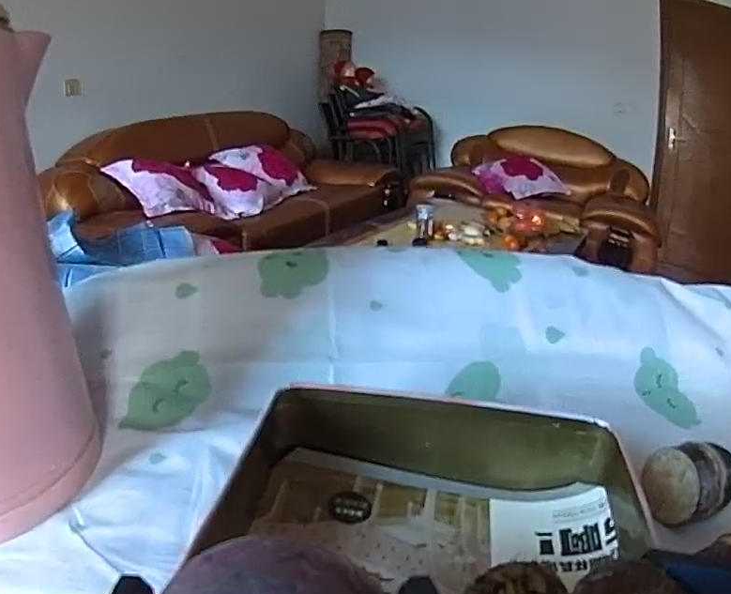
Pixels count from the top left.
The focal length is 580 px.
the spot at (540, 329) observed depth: 0.37 m.
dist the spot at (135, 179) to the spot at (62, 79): 0.77 m.
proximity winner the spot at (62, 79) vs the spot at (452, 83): The spot at (62, 79).
